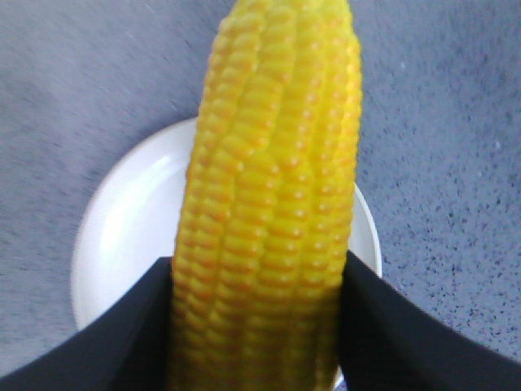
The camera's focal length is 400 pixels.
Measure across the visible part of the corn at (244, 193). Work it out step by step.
Real size ≈ 4.2 cm
Edges: (186, 187), (351, 204)
Size in the image = √((351 − 186)² + (204 − 187)²) = 166 px
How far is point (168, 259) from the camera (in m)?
0.12
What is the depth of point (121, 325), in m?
0.08
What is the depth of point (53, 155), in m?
0.34
